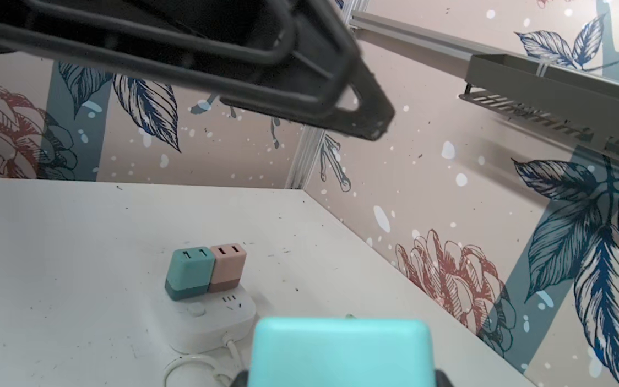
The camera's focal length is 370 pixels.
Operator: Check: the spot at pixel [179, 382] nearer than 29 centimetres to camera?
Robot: No
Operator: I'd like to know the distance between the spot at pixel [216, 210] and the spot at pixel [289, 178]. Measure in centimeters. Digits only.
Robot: 32.9
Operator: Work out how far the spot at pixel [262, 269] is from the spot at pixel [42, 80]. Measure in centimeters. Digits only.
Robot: 44.4
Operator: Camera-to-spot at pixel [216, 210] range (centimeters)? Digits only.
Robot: 70.1
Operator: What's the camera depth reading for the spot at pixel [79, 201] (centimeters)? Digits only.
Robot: 58.2
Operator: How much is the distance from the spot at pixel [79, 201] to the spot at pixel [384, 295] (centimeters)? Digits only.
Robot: 49.2
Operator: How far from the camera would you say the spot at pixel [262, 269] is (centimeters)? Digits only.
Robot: 58.4
